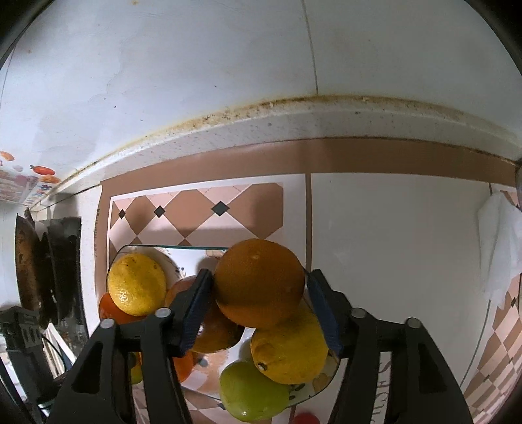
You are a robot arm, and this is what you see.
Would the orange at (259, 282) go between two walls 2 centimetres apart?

no

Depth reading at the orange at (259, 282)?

9.4 centimetres

